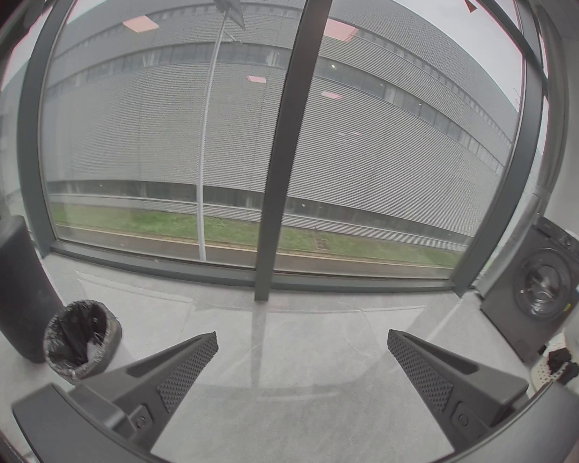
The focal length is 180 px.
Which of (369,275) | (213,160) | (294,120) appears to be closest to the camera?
(294,120)

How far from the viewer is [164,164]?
24.64 inches

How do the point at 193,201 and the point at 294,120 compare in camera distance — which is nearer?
the point at 294,120

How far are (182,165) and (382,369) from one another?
1102 mm

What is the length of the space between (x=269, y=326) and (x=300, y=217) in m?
0.45

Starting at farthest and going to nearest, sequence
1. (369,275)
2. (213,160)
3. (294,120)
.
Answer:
1. (369,275)
2. (213,160)
3. (294,120)

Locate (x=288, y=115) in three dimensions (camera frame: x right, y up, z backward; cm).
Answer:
(-0.4, 31.6, -44.7)

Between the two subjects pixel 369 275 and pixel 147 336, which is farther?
pixel 369 275

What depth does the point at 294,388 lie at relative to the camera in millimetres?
454

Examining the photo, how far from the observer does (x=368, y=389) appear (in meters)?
0.46

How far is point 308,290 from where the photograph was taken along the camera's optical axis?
849 mm

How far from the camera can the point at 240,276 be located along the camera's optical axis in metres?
0.81

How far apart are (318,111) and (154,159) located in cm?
65.0

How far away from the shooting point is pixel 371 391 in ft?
1.47

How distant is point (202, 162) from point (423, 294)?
1397mm

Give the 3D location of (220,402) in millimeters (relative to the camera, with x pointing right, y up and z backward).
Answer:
(-210, -491, -378)

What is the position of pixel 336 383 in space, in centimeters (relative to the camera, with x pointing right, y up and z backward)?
(15.5, -50.8, -47.8)

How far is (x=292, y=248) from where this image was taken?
0.81 meters

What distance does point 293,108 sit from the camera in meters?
0.44

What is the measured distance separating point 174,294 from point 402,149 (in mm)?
1112

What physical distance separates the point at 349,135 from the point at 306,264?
58.8cm

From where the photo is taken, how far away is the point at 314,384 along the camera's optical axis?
0.47m

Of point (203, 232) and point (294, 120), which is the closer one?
point (294, 120)
